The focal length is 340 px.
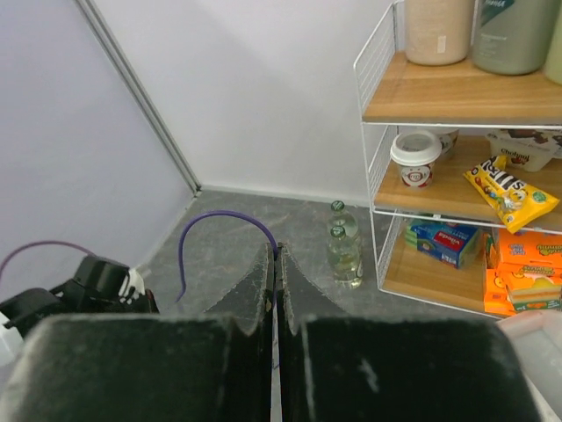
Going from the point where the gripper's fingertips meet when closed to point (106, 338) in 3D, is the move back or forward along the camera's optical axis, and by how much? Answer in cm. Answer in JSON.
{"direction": "back", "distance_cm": 11.6}

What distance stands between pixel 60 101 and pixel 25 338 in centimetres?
57.5

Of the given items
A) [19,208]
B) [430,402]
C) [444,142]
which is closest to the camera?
[430,402]

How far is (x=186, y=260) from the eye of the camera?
3.068ft

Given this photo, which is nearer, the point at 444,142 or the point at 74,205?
the point at 444,142

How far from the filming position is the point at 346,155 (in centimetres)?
83.2

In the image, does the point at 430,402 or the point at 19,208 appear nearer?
the point at 430,402

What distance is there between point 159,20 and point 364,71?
572 millimetres

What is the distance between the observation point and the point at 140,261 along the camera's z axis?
3.362 feet

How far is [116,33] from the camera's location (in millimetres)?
850

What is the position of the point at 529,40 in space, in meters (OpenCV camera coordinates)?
(0.278, -0.190, 0.378)

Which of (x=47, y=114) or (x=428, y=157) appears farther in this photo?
(x=47, y=114)

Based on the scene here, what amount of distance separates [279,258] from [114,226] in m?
0.938

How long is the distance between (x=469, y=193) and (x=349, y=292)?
1.076 ft

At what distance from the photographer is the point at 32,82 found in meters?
0.731

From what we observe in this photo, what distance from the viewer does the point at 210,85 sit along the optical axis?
2.795 ft

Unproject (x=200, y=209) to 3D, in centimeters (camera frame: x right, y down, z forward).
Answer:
(-24.6, -0.6, 107.2)

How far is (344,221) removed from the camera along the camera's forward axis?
2.243 feet

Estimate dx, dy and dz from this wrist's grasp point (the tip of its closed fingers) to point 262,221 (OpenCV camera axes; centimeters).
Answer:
(-4.4, 0.8, 80.9)

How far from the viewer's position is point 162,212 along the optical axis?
1091 mm

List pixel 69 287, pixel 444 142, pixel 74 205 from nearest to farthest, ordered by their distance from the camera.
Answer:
pixel 69 287
pixel 444 142
pixel 74 205

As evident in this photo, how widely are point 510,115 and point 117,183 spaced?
90.2 centimetres

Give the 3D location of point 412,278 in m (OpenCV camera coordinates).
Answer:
(0.273, 0.137, 0.702)

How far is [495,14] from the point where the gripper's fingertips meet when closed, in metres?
0.413

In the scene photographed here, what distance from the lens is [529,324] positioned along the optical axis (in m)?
0.558

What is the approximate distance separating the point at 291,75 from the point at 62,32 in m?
0.532

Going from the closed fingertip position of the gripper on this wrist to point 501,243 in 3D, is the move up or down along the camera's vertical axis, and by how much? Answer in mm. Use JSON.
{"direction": "down", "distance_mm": 33}
